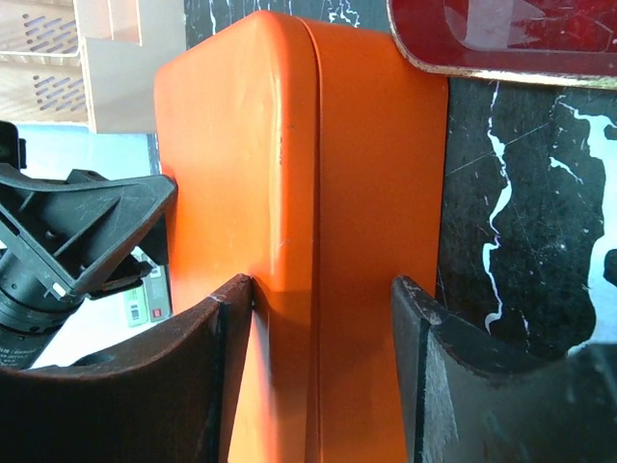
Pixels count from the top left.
Q: What's the range from the camera to the spot at (176, 77)? [millimetres]
A: 222 millimetres
Q: Give me the direct distance from the spot at (29, 312) to the spot at (443, 147). [millimetres]
A: 288 millimetres
Q: Give the depth of the spot at (432, 241) relative to the camera. [millimetres]
A: 151 millimetres
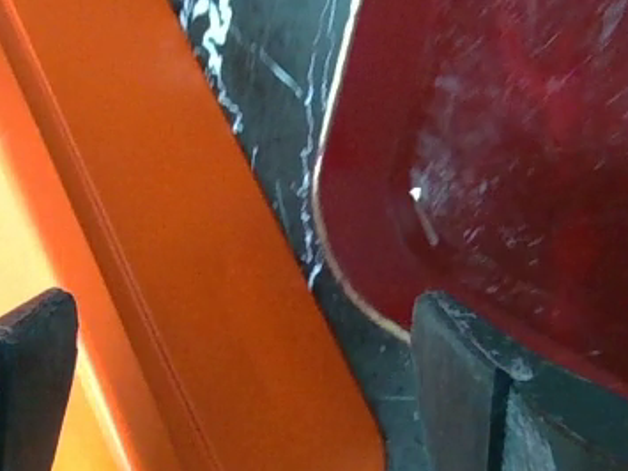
Q: What's the range from the camera to the spot at (308, 84)? [millimetres]
A: 199 millimetres
Q: Give me the direct distance from the spot at (611, 2) to the spot at (144, 41). [millimetres]
A: 123 millimetres
Q: Give the depth of the spot at (98, 154) relative to the camera. [millimetres]
A: 186 millimetres
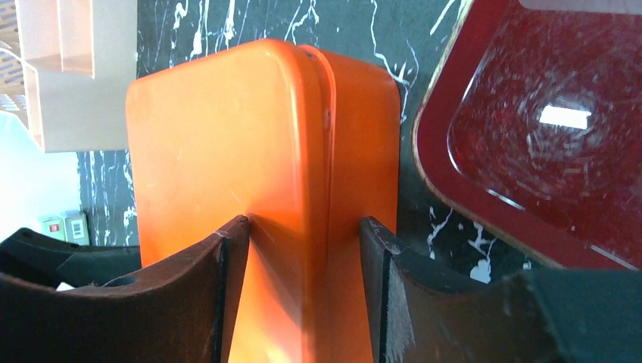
Q: What's the range from the camera to the spot at (114, 273)? [millimetres]
A: 264 millimetres
Q: Give me the direct distance from the spot at (514, 63) to the spot at (439, 271). [millimetres]
A: 95 millimetres
Q: Give the depth of the spot at (152, 162) relative to the camera. [millimetres]
A: 207 millimetres
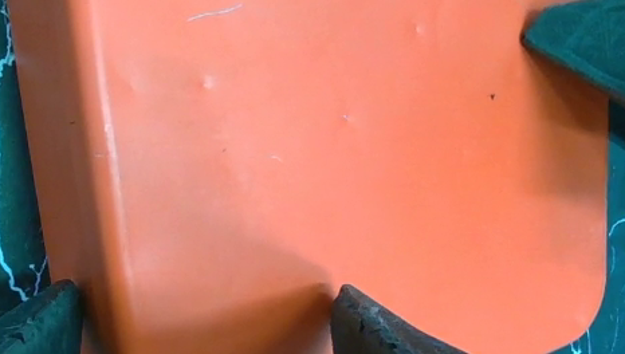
Q: What's the range from the camera to the spot at (137, 205)? [millimetres]
A: 116 millimetres
Q: Give me the direct distance from the spot at (515, 255) to the spot at (439, 189). [millimetres]
A: 40 millimetres
Q: Give the depth of the spot at (439, 189) relative to the camera. [millimetres]
A: 170 millimetres
